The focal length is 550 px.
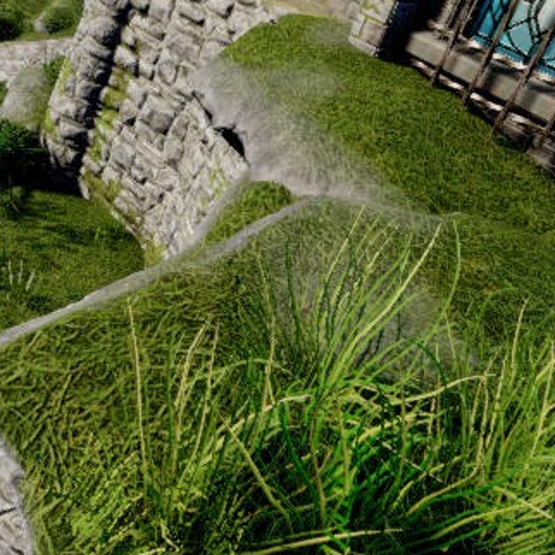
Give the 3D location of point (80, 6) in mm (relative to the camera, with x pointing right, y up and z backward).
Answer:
(-7634, 10495, -19870)

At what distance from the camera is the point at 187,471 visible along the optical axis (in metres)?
1.94

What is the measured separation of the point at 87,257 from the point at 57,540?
297 inches

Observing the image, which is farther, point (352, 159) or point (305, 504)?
point (352, 159)

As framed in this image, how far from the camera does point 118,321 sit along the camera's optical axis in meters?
2.41

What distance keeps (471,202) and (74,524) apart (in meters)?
4.07

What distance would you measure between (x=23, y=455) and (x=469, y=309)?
8.35 ft

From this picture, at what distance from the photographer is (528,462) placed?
2.38 m

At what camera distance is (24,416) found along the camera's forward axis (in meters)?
1.95

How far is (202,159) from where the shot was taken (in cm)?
780

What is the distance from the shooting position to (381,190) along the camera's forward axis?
4.37 metres

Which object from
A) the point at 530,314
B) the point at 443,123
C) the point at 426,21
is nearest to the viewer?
the point at 530,314

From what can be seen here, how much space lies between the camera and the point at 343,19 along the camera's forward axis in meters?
6.78

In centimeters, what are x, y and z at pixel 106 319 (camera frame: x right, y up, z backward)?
(-77, -19, -239)

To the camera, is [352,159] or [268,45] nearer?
[352,159]

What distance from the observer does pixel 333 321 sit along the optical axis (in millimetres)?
2286

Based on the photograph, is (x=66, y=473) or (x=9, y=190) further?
(x=9, y=190)

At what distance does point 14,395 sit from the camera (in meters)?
1.99

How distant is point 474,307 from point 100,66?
26.8 ft

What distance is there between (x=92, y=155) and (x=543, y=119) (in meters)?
7.58

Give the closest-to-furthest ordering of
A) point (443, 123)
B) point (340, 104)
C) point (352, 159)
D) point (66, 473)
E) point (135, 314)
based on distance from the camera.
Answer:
point (66, 473)
point (135, 314)
point (352, 159)
point (340, 104)
point (443, 123)

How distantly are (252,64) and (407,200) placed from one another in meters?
2.26

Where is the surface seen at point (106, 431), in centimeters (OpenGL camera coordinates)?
(-65, -57, -202)
